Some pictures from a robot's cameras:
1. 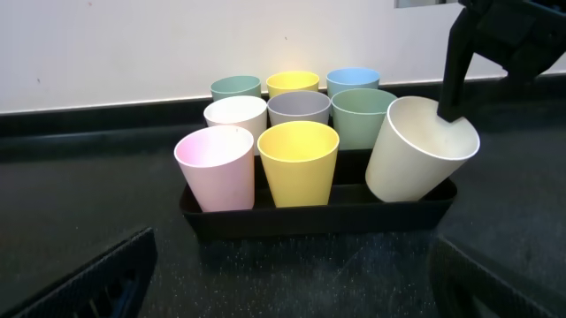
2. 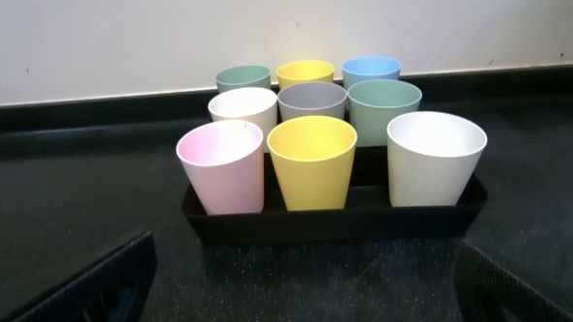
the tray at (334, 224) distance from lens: 29 cm
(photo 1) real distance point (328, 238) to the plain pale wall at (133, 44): 49 cm
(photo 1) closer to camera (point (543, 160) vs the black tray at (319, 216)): The black tray at (319, 216)
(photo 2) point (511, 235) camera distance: 28 cm
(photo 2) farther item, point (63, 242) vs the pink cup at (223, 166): Point (63, 242)
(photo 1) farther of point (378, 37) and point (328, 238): Point (378, 37)
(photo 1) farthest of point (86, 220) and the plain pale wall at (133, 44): The plain pale wall at (133, 44)
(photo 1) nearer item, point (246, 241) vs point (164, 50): Point (246, 241)
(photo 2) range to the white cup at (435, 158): 26 cm
